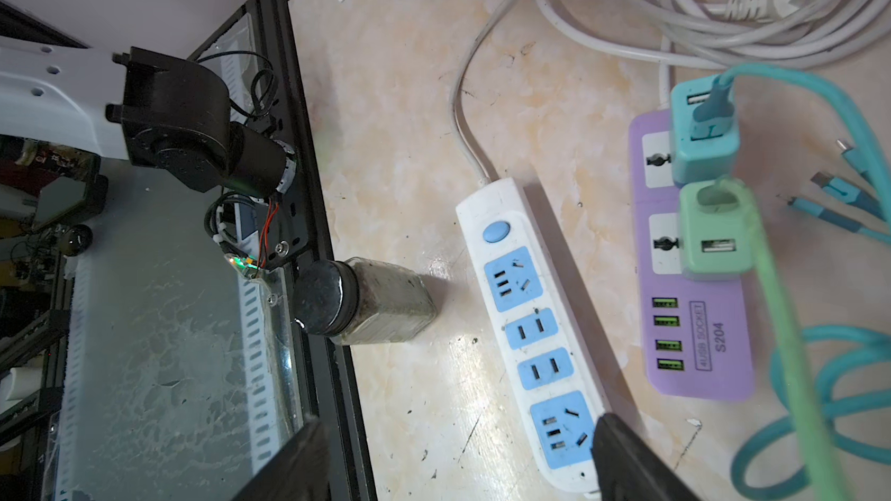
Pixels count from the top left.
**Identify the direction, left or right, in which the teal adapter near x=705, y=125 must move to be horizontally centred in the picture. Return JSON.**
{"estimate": "left"}

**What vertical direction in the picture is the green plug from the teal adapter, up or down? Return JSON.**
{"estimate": "down"}

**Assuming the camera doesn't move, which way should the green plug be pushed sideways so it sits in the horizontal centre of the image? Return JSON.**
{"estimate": "left"}

